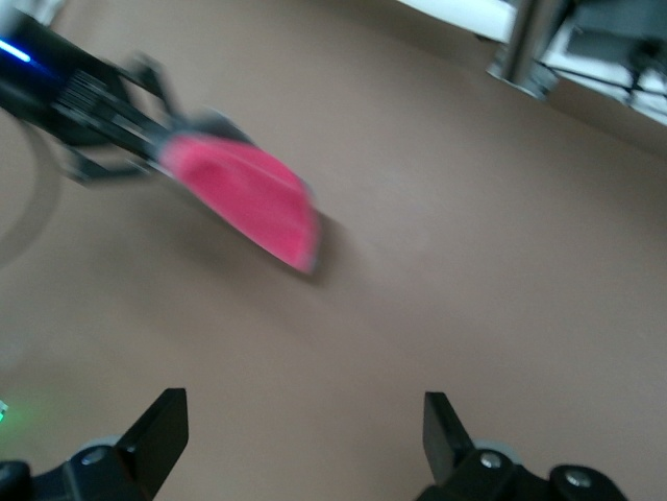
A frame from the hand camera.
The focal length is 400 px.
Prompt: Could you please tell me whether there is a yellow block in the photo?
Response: No, there is no yellow block in view.

Prompt: Which side would I find the towel seen at 250,209 on relative to my fingers, left or right?
Response: left

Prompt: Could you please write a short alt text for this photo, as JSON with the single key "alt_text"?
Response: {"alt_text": "A black robot gripper holding a pink cloth above a plain beige surface, with two dark gripper fingers at the bottom edge"}

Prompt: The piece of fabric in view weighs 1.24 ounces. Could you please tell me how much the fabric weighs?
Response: 1.24 ounces

Prompt: What is the depth gap between the gripper fingertips and the towel seen at 250,209, along the approach direction only, in mm? No need to be exact.
Response: 265 mm

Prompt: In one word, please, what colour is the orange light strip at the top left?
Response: Blue

